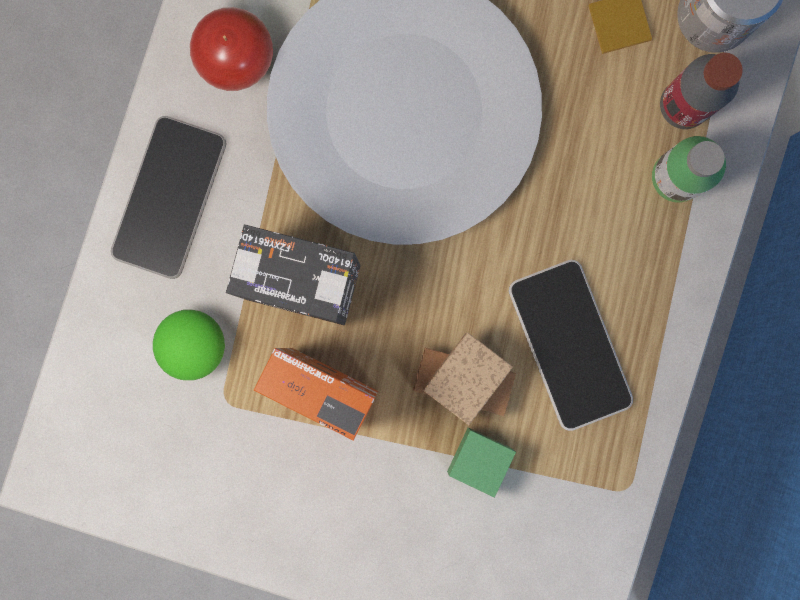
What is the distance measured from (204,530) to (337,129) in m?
0.405

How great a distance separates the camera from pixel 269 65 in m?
1.165

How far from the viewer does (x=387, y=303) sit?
1190 millimetres

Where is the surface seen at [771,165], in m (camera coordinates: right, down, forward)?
(0.579, -0.210, 1.927)

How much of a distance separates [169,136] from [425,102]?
0.816 ft

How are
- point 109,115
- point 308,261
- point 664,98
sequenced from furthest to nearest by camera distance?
point 109,115 → point 664,98 → point 308,261

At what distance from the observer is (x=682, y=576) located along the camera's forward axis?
1752mm

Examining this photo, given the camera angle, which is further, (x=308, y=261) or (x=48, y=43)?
(x=48, y=43)

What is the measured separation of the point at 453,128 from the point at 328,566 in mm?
437

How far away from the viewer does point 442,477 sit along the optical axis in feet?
3.882

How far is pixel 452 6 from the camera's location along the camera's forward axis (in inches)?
46.66

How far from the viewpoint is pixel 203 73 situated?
1.148 m

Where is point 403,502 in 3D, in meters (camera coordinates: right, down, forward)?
(0.003, 0.194, 1.182)

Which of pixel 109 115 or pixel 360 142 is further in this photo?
pixel 109 115

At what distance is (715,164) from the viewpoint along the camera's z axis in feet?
3.547

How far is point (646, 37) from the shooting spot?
46.98 inches

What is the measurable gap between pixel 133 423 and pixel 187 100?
31.6cm

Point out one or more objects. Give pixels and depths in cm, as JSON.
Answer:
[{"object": "box", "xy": [294, 274], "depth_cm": 103.4}]
